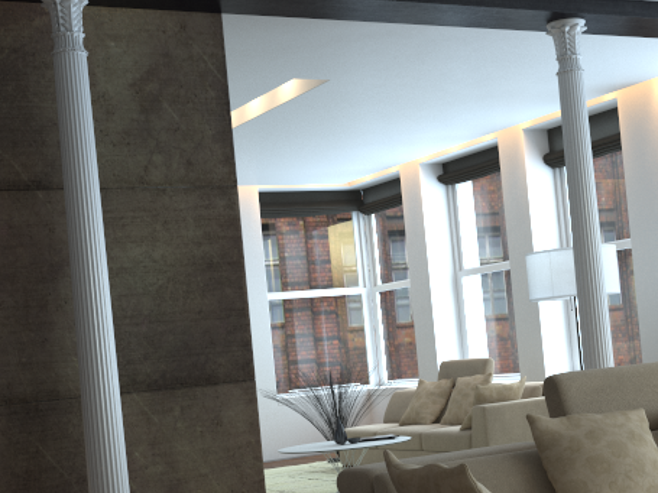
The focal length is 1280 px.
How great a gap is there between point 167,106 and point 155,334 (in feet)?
3.78

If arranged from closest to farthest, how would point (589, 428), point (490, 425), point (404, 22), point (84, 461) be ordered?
point (589, 428) < point (84, 461) < point (404, 22) < point (490, 425)

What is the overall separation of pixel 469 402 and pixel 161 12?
536cm

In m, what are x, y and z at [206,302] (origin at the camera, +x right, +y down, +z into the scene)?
(-0.62, 0.29, 6.54)

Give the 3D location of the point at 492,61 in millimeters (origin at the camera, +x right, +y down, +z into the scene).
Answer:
(1125, -1268, 8855)

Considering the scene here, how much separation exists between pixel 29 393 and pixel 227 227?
1.31 m

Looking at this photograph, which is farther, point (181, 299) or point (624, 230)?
point (624, 230)

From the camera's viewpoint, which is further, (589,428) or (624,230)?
(624,230)

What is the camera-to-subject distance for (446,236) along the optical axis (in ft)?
44.3

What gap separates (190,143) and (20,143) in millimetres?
849

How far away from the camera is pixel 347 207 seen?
1497 centimetres

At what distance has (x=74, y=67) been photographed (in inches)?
239

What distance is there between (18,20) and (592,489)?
3640 mm

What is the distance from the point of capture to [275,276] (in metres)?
14.6

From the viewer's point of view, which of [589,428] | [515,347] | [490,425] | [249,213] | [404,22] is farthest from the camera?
[249,213]

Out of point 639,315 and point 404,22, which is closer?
point 404,22

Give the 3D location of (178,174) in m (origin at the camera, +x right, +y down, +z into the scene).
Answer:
(-0.75, -0.36, 6.55)

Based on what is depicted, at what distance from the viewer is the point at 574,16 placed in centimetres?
738

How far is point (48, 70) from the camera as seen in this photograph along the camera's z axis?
249 inches

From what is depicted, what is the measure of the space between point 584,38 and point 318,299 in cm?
695

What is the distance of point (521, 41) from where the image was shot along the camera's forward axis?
833 centimetres

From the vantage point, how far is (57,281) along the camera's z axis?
6.20 metres

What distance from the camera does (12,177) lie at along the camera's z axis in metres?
6.17
